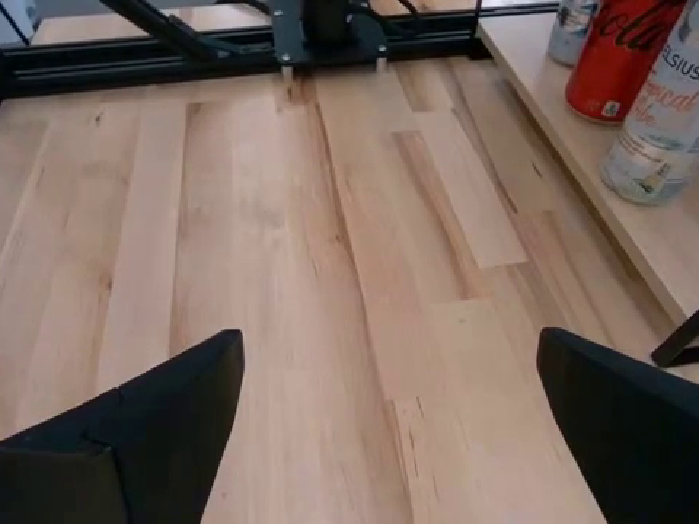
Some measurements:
Q: Is the spot at 682,169 farther from the camera than the spot at 37,248, or is it the other way around? Reply in plain English.
A: That would be the spot at 37,248.
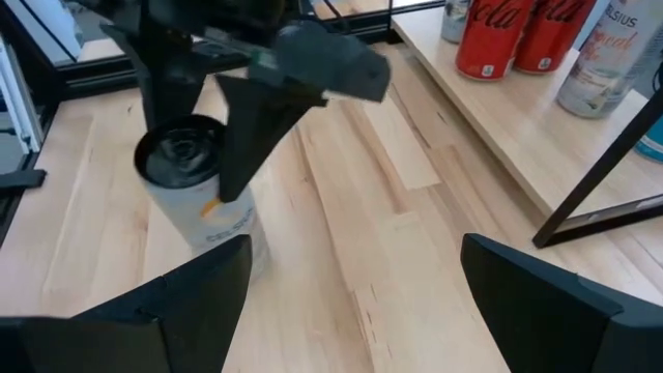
Q: Is the spot at 559,175 farther from the camera than the spot at 335,357, or is it the other way around? Reply in plain English.
A: That would be the spot at 559,175.
